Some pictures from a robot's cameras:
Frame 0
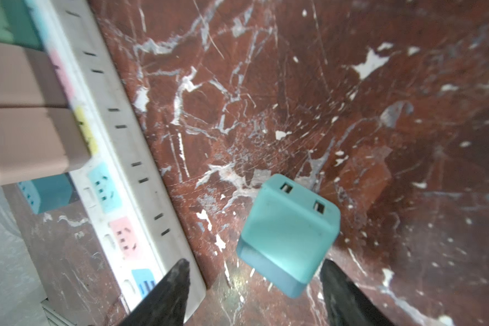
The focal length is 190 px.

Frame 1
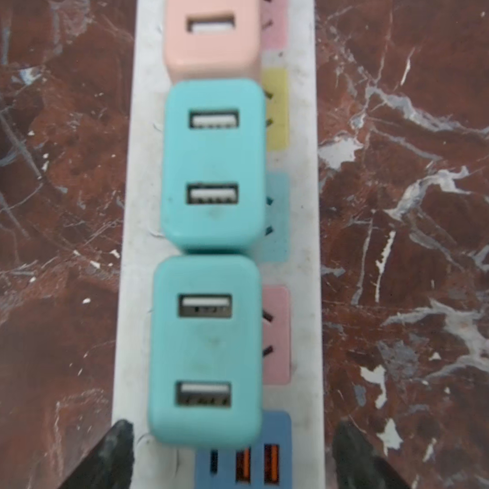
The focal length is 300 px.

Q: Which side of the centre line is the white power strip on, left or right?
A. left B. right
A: A
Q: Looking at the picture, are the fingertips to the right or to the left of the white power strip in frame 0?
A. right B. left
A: A
